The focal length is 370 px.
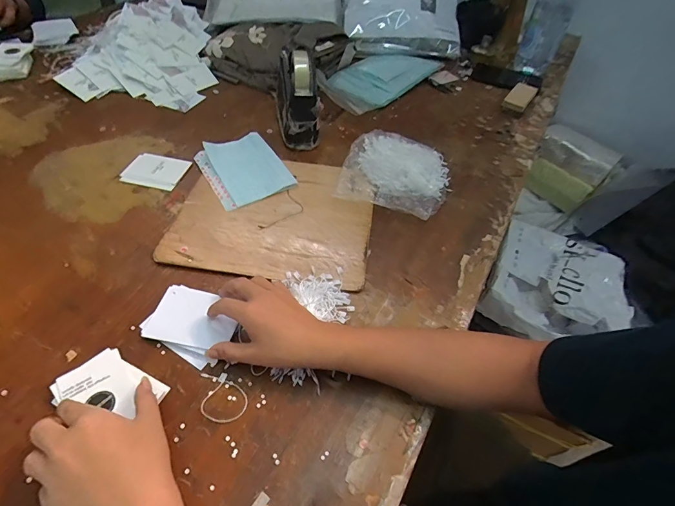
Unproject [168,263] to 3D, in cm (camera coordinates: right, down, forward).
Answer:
(-22.6, 1.4, 48.9)

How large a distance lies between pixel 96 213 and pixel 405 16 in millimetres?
817

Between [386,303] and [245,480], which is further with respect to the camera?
[386,303]

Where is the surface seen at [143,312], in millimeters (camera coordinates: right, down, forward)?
(-237, 73, 447)

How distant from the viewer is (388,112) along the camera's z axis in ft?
2.50

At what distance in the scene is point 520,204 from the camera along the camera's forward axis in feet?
3.82

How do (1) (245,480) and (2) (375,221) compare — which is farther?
(2) (375,221)

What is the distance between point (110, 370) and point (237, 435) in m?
0.15

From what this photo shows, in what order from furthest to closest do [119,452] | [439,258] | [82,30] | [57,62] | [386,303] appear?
[82,30] > [57,62] > [439,258] > [386,303] > [119,452]

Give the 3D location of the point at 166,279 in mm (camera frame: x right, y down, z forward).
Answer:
(-222, 34, 476)

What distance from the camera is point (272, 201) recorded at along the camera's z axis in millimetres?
574

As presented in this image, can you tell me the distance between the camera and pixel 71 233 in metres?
0.52

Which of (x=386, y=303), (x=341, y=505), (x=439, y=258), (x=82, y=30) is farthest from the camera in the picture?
(x=82, y=30)

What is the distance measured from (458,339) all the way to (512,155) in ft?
1.52

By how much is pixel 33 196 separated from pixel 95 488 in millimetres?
477

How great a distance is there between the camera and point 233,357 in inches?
15.39

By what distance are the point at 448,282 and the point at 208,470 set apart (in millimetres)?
356

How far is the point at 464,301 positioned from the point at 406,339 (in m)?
0.14

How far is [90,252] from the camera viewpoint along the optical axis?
0.50 m

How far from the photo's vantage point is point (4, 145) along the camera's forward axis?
62.5 cm

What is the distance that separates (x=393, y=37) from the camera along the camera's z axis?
91.4 cm

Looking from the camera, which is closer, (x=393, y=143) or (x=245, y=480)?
(x=245, y=480)

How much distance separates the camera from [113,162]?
2.011 feet
